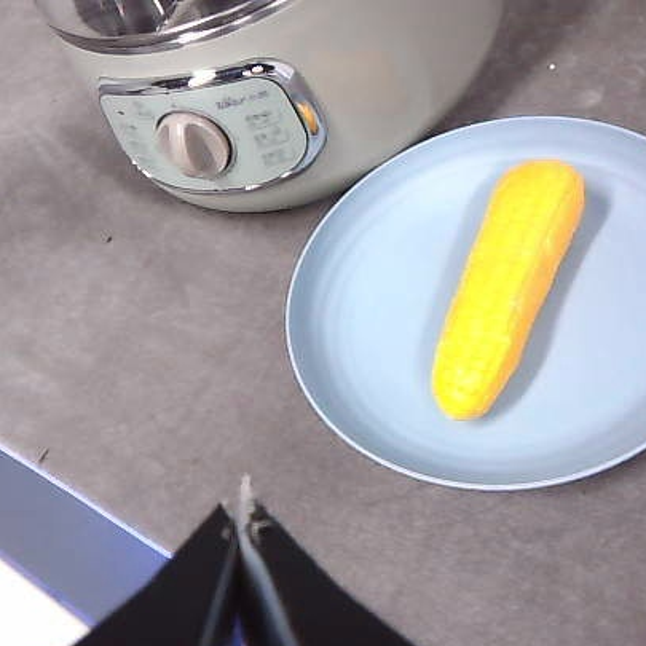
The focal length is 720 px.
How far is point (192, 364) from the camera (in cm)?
41.0
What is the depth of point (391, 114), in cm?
36.7
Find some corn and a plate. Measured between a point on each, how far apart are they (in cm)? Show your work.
Corn: pixel (535, 211), depth ~ 32.2 cm
Plate: pixel (634, 335), depth ~ 31.5 cm
Gap across the image ~ 6.9 cm
Depth gap = 32.2 - 31.5 = 0.7 cm
Distance = sqrt(gap across the image**2 + depth gap**2) = sqrt(6.9**2 + 0.7**2) = 6.9 cm
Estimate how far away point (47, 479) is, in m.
0.41
